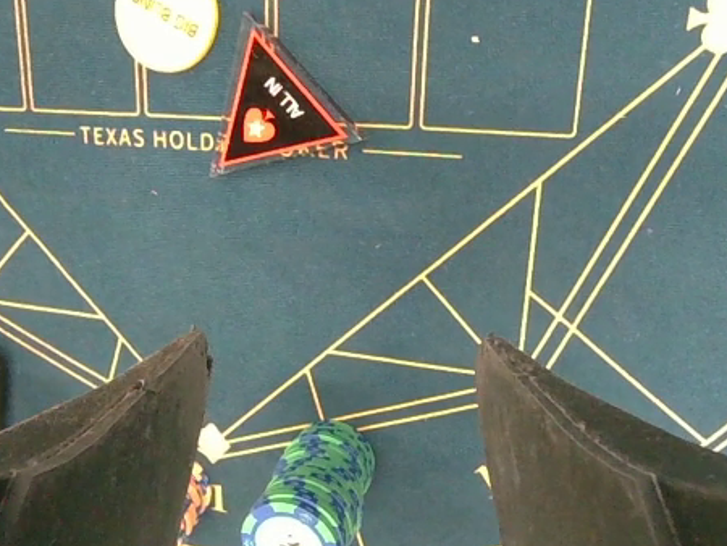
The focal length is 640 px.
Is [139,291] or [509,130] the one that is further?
[139,291]

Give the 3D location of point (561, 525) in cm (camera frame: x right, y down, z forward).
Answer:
(2.8, 3.6, 9.1)

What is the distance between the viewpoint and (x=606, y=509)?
2.96 inches

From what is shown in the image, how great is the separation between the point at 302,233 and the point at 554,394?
0.617 ft

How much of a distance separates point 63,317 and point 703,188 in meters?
0.301

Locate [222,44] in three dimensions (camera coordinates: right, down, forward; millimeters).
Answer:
(-60, -98, 267)

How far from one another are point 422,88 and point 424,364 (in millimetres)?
118

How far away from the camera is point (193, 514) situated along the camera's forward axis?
1.016 ft

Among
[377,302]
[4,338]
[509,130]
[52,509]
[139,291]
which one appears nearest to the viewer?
[52,509]

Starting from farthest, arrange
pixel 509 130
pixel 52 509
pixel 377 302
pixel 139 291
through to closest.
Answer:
1. pixel 139 291
2. pixel 377 302
3. pixel 509 130
4. pixel 52 509

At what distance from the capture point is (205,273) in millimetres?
298

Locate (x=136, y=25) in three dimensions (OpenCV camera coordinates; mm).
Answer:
(-99, -108, 271)

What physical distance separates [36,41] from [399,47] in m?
0.173

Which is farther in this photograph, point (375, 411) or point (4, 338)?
point (4, 338)

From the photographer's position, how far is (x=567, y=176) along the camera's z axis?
0.246 metres

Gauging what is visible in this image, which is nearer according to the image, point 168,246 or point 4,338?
point 168,246

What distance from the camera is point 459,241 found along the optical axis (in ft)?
0.865

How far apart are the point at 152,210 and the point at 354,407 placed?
0.133 metres

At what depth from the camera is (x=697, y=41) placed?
0.734ft

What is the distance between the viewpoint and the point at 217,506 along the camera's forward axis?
332mm

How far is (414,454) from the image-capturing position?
0.294 m

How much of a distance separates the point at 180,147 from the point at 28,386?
169mm

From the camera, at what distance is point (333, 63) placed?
0.258 m
